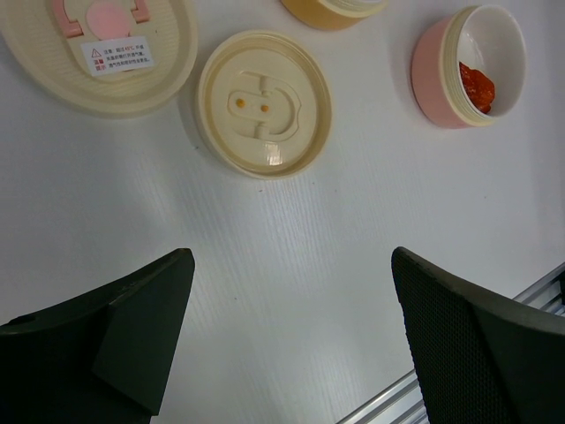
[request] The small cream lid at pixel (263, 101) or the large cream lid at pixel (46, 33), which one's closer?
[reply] The large cream lid is in front.
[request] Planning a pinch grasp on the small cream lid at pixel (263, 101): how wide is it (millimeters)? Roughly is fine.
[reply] It's about 114 millimetres across.
